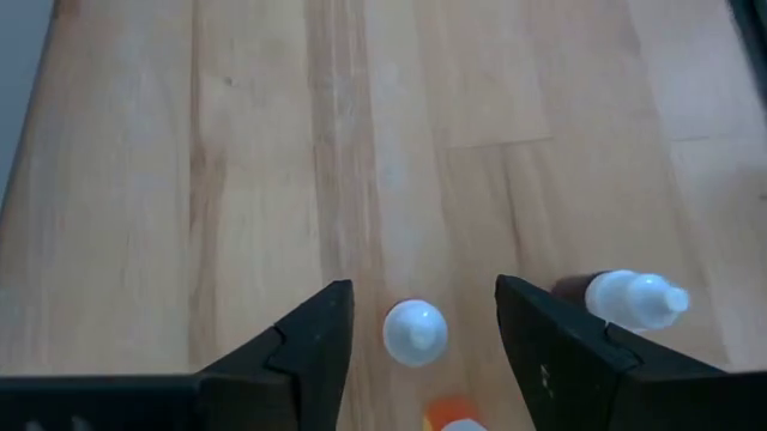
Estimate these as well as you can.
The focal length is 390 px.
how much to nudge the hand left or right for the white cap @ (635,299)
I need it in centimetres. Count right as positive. +5.4
